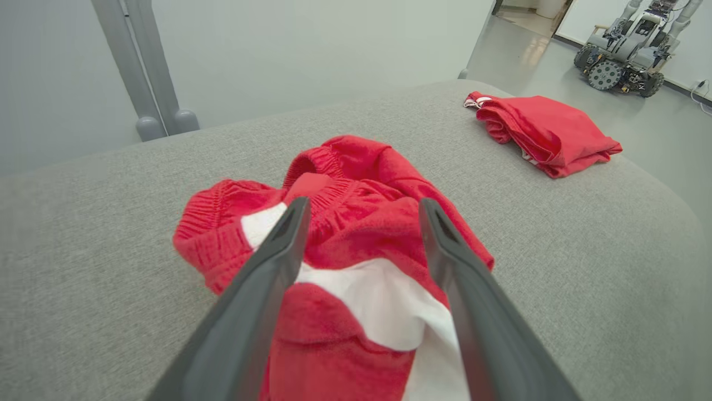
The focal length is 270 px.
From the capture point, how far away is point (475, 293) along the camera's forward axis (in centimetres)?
6.8

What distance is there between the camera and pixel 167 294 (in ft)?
0.545

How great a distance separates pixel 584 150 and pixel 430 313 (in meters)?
0.384

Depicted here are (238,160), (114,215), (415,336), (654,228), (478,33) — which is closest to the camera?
(415,336)

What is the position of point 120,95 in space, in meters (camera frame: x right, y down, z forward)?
(-0.415, -0.169, 0.464)

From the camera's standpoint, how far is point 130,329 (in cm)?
14.9

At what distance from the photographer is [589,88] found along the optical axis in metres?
2.424

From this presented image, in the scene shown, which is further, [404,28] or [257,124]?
[404,28]

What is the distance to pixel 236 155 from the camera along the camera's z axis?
0.908 ft

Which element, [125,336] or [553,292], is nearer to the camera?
[125,336]

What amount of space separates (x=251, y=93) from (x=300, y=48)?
148 millimetres

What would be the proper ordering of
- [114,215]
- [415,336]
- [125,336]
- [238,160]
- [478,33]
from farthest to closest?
[478,33] → [238,160] → [114,215] → [125,336] → [415,336]

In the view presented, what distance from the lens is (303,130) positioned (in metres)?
0.333

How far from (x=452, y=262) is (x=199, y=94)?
0.617 m

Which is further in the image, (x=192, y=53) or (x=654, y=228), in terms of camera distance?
(x=192, y=53)

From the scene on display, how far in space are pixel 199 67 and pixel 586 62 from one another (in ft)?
11.171

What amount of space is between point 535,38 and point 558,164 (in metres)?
4.294

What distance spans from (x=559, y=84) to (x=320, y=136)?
2.792m

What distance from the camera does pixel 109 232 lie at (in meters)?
0.190

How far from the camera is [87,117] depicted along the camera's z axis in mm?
452

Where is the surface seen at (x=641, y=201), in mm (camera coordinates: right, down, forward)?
(377, 14, 344)

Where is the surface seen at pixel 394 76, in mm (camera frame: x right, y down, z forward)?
(118, -354, 832)

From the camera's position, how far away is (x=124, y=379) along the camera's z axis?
5.22 inches
